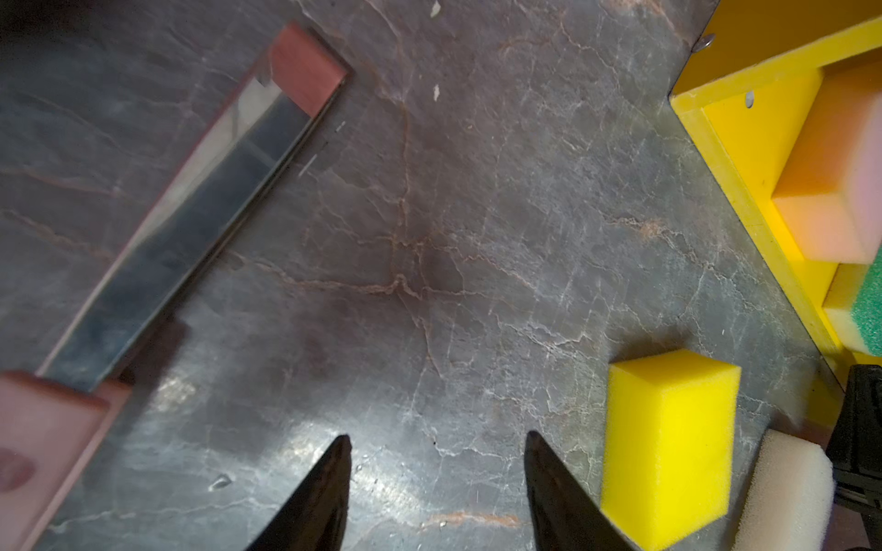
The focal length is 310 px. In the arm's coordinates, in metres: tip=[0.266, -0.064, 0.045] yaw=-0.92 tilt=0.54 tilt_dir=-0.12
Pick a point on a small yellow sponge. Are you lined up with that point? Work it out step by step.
Small yellow sponge: pixel (675, 391)
Where the gripper would land: (399, 395)
Gap right in the image ≈ 0.133 m
Gap up in the image ≈ -0.009 m
Image right, in the arm's axes = (cos(yaw), sin(yaw)) = (cos(-0.92), sin(-0.92)) = (0.606, -0.796)
Image up, in the arm's axes = (-sin(yaw), cos(yaw)) = (0.796, 0.606)
Move = gap right · image right + gap up · image up = 0.133 · (0.606, -0.796) + (-0.009) · (0.796, 0.606) = (0.073, -0.111) m
New position = tip + move = (0.266, -0.064) + (0.073, -0.111) = (0.339, -0.175) m
Length of the move = √(0.073² + (-0.111)²) = 0.133 m
Lined up (within 0.02 m)? 0.133 ≥ 0.02, so no
